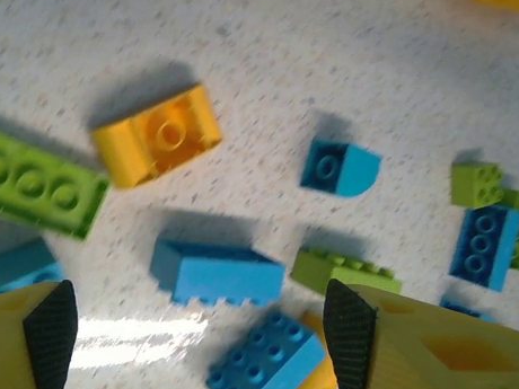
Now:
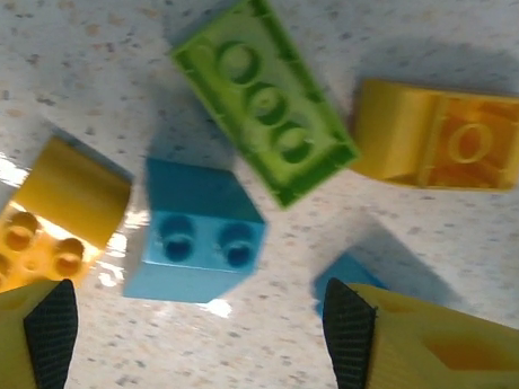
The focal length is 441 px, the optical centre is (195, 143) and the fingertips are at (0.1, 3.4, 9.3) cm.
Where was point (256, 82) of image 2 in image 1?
[15, 174]
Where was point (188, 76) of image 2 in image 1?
out of view
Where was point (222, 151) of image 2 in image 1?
[27, 227]
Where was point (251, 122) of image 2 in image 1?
[27, 201]
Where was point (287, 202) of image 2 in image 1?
[84, 235]
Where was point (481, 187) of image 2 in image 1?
[196, 155]
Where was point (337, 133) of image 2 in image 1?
[91, 173]
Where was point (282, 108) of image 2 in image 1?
[44, 180]
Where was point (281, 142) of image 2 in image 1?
[57, 200]
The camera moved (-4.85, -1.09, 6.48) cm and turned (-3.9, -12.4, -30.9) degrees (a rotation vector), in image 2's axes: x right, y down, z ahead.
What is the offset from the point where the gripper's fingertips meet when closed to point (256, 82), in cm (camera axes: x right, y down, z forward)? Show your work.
Match in image 1: (15, 174)
Lens distortion: small
Without the rotation = (15, 174) rotated by (3.9, 12.4, 30.9) degrees = (131, 77)
Disparity in x = 131 - 256 = -125 px
Pixels from centre = 131 - 195 = -64 px
Depth = (focal length * move right - pixels from centre * move ahead) / disparity = (441 * (-4.85) - (-64) * 6.48) / (-125) = (-2138.85 - (-414.72)) / (-125) = -1724.13 / (-125) = 13.8 cm
Right of the camera = (x - centre x) * depth / focal length = (256 - 195) * 13.8 / 441 = 1.9 cm
Down from the camera = (y - centre y) * depth / focal length = (82 - 143) * 13.8 / 441 = -1.9 cm
From the fingertips = (right, down, depth) - fingertips = (1.9, -1.9, 13.8) - (0.1, 3.4, 9.3) = (1.8, -5.3, 4.5) cm
Would the fingertips close on that exact spot? no
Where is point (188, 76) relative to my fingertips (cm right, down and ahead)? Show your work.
Match in image 1: out of view, so can't triangulate
Depth ~ 12.6 cm
Right of the camera = (x - centre x) * depth / focal length = (188 - 195) * 12.6 / 441 = -0.2 cm
Down from the camera = (y - centre y) * depth / focal length = (76 - 143) * 12.6 / 441 = -1.9 cm
From the fingertips = (right, down, depth) - fingertips = (-0.2, -1.9, 12.6) - (0.1, 3.4, 9.3) = (-0.3, -5.3, 3.3) cm
Would the fingertips close on that exact spot? no
